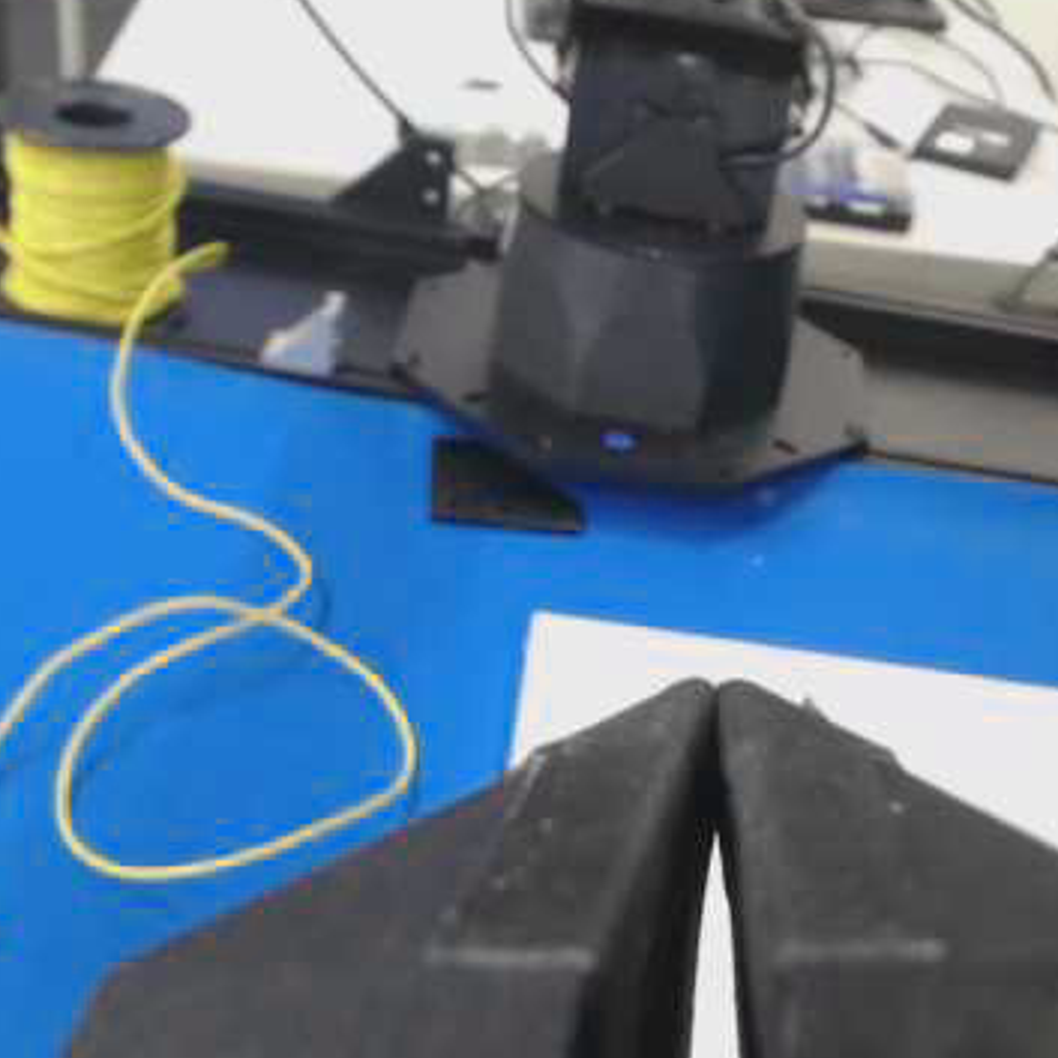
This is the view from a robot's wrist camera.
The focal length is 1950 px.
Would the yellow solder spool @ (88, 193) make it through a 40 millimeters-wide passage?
No.
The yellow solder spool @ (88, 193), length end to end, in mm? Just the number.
103
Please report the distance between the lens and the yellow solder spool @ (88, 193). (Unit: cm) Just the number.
78.2
